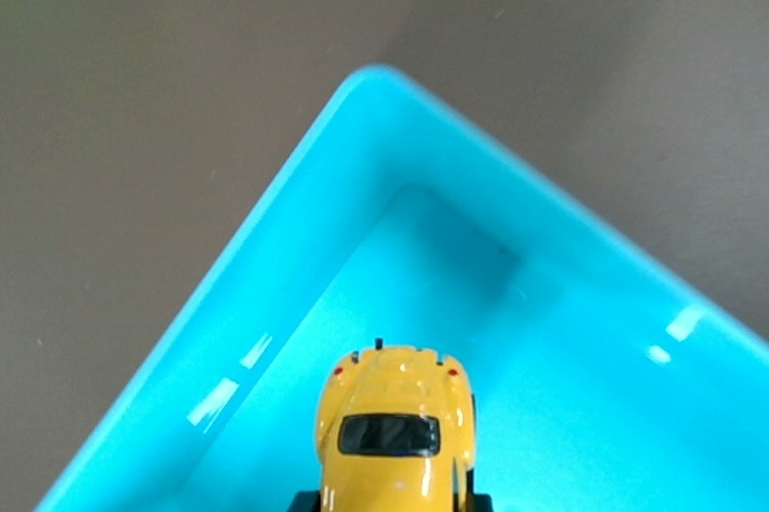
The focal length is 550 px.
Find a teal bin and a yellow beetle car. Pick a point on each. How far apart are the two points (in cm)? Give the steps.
Teal bin: pixel (657, 447), depth ≈ 27.1 cm
Yellow beetle car: pixel (395, 429), depth ≈ 14.7 cm
Offset across the image ≈ 12.6 cm
Depth offset = 27.1 - 14.7 = 12.4 cm
Distance = sqrt(offset across the image^2 + depth offset^2) = sqrt(12.6^2 + 12.4^2) = 17.7 cm
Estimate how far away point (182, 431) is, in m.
0.251
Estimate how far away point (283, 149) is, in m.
0.291
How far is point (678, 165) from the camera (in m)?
0.271
